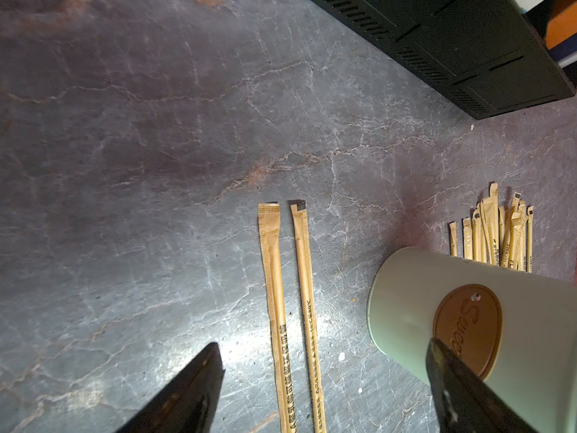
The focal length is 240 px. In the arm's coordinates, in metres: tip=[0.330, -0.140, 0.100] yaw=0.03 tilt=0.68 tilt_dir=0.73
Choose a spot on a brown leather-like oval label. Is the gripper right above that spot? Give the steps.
Brown leather-like oval label: pixel (467, 323)
Where the gripper would land: (257, 286)
Gap right in the image: about 0.108 m
Gap up in the image: about -0.017 m
Image right, in the arm's axes = (cos(yaw), sin(yaw)) = (cos(0.03), sin(0.03)) = (1.000, 0.030)
Image up, in the arm's axes = (-sin(yaw), cos(yaw)) = (-0.030, 1.000)
Move = gap right * image right + gap up * image up = 0.108 * (1.000, 0.030) + (-0.017) * (-0.030, 1.000) = (0.109, -0.014) m
New position = tip + move = (0.330, -0.140) + (0.109, -0.014) = (0.439, -0.154) m
Distance to move = sqrt(0.109^2 + (-0.014)^2) = 0.110 m
Lined up (within 0.02 m)? 0.110 >= 0.02, so no
